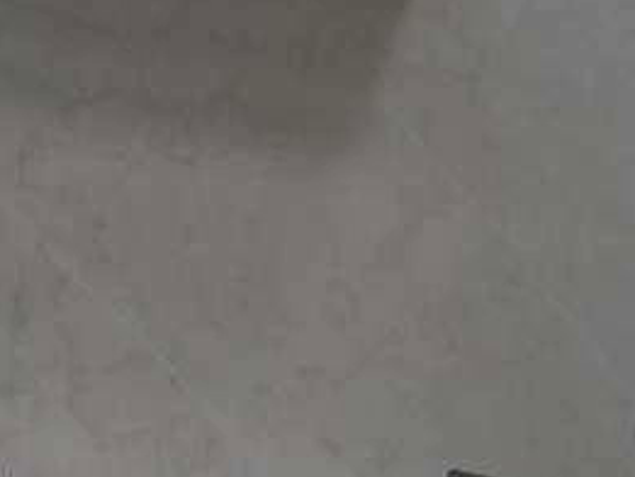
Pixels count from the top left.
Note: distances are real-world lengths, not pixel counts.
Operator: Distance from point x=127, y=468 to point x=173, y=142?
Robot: They're about 19.7 cm apart.
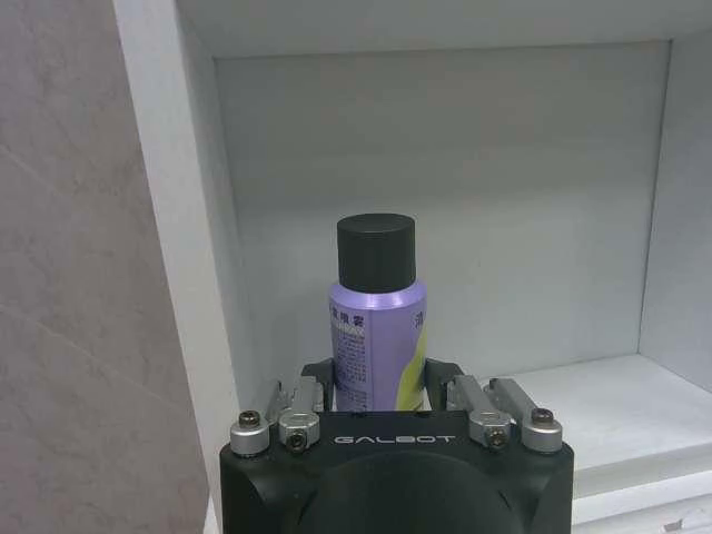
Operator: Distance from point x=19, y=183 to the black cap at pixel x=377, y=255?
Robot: They're about 19.7 cm apart.
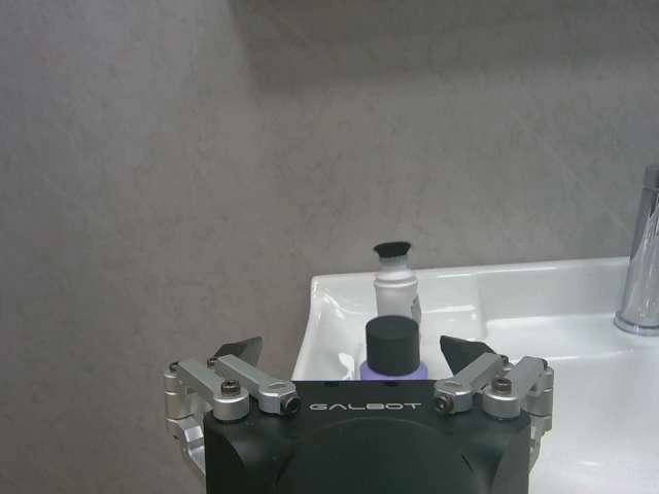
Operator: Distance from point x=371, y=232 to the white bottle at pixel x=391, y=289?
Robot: They're about 19.4 cm apart.
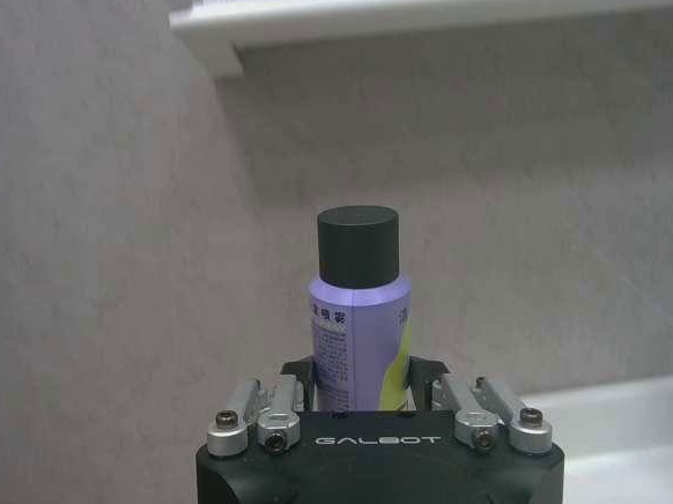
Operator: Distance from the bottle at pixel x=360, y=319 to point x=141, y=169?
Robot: They're about 35.7 cm apart.
